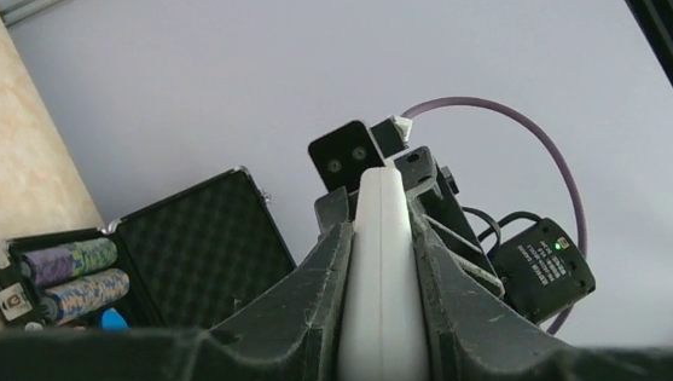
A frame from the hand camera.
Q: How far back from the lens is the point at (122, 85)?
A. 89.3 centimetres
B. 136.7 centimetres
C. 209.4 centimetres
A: A
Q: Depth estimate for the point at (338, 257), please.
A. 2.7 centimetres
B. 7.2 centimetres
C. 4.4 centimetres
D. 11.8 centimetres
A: D
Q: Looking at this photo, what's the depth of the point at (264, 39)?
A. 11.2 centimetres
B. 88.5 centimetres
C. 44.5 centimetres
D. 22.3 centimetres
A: B
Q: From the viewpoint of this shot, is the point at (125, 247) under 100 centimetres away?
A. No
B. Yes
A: B
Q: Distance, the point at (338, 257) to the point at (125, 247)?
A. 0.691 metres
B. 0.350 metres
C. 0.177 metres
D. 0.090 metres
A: A
